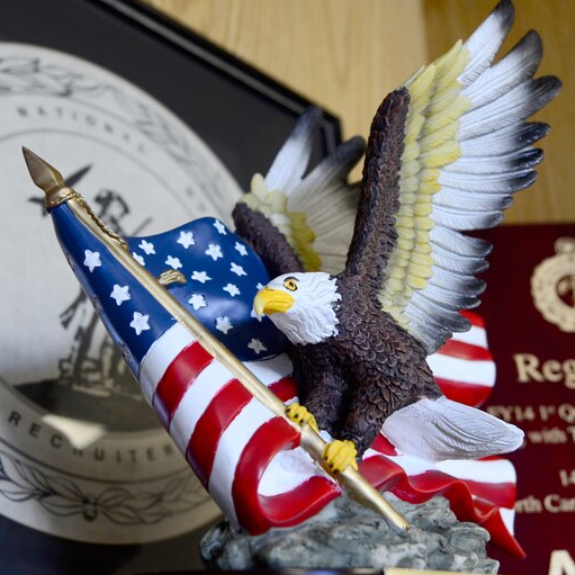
Determine the length of the bald eagle statue at (398, 246). -> About 18 centimeters.
Please, the length of the american flag at (232, 413)? -> About 20 centimeters.
